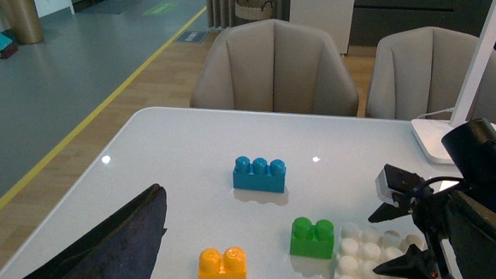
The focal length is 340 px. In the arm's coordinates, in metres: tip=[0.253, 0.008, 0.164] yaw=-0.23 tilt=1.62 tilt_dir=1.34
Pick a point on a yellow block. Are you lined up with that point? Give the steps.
Yellow block: at (222, 269)
Going straight down, the gripper lands: below the image
Error right in the image: about -0.064 m
Error up in the image: about 0.225 m
Image right, in the arm's axes = (cos(yaw), sin(yaw)) = (cos(-0.23), sin(-0.23)) = (0.974, -0.228)
Image up, in the arm's axes = (-sin(yaw), cos(yaw)) = (0.228, 0.974)
Move = error right * image right + error up * image up = -0.064 * (0.974, -0.228) + 0.225 * (0.228, 0.974) = (-0.011, 0.234) m
New position = tip + move = (0.253, 0.008) + (-0.011, 0.234) = (0.242, 0.242) m
Length of the move = sqrt((-0.011)^2 + 0.234^2) = 0.234 m
Lined up (within 0.02 m)? 0.234 >= 0.02, so no
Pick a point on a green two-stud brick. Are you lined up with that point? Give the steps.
Green two-stud brick: at (313, 238)
Going straight down, the gripper lands: below the image
Error right in the image: about 0.059 m
Error up in the image: about 0.280 m
Image right, in the arm's axes = (cos(yaw), sin(yaw)) = (cos(-0.23), sin(-0.23)) = (0.974, -0.228)
Image up, in the arm's axes = (-sin(yaw), cos(yaw)) = (0.228, 0.974)
Move = error right * image right + error up * image up = 0.059 * (0.974, -0.228) + 0.280 * (0.228, 0.974) = (0.121, 0.259) m
New position = tip + move = (0.253, 0.008) + (0.121, 0.259) = (0.374, 0.267) m
Length of the move = sqrt(0.121^2 + 0.259^2) = 0.286 m
Lined up (within 0.02 m)? 0.286 >= 0.02, so no
